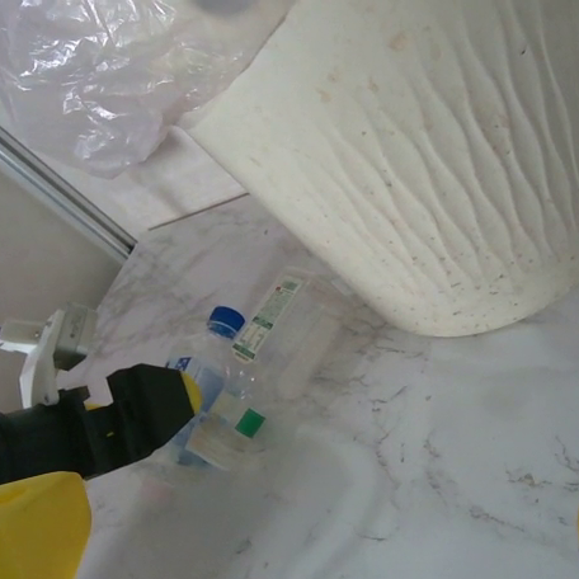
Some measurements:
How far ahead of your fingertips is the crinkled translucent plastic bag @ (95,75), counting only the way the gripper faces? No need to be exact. Roughly 13 cm.
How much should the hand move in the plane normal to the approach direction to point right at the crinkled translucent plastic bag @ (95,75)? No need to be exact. It's 9 cm left and 7 cm up.
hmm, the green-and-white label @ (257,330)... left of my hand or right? Looks like left.
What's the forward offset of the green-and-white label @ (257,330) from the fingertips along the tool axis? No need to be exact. Estimated 27 cm.
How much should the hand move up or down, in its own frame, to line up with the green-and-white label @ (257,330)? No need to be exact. Move the gripper 10 cm down.
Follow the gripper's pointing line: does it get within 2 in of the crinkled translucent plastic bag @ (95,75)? Nope
